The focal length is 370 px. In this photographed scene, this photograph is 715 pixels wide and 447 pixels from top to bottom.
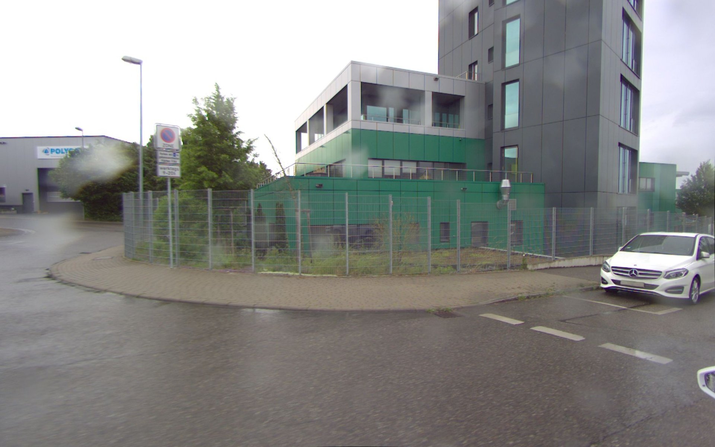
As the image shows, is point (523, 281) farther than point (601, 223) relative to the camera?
No

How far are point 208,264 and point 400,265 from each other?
17.1 ft

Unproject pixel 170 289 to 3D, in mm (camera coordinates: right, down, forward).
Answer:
(-3880, 1240, 7507)

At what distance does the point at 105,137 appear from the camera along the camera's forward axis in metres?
39.7

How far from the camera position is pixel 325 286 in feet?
26.8

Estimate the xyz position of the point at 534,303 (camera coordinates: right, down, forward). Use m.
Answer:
(3.54, 1.51, 7.43)

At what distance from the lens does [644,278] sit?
8224 millimetres

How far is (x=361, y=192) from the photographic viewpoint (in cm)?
1860

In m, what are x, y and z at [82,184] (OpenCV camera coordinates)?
(-24.49, -3.49, 32.28)

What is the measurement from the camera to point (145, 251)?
41.6ft

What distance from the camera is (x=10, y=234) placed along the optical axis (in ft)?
63.5

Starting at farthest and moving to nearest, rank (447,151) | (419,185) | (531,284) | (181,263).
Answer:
(447,151) → (419,185) → (181,263) → (531,284)

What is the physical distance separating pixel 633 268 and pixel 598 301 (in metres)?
1.05

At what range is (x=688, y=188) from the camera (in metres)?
39.8

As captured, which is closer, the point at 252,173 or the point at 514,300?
the point at 514,300

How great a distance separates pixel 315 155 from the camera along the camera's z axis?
31715 millimetres

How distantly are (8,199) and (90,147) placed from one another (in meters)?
16.5

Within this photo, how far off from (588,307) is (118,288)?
412 inches

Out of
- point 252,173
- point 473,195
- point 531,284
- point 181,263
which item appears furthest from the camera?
point 473,195

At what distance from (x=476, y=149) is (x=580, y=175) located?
8.05 metres

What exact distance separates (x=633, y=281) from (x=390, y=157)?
18570mm

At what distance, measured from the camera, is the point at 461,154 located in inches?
1084

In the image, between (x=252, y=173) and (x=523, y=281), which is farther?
(x=252, y=173)
